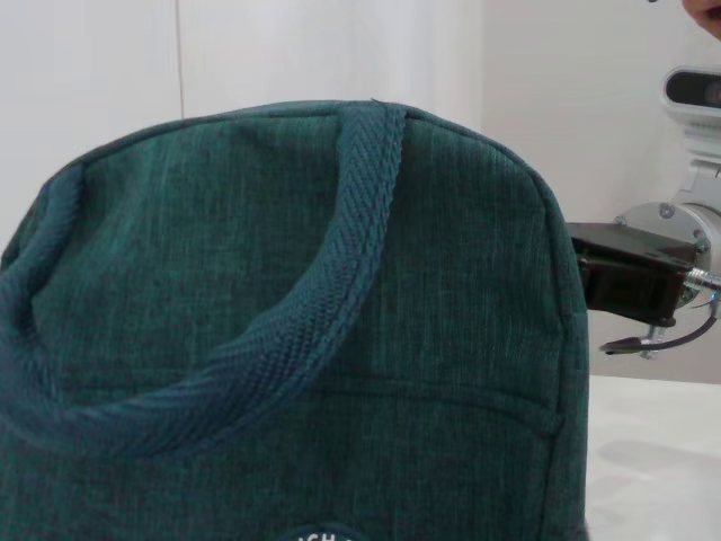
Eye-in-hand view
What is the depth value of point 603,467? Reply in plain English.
The camera is 47.4 cm from point 603,467.
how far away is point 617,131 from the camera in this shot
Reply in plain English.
I'd say 146.0 cm.
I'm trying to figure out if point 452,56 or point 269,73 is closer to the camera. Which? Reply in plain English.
It's point 269,73.
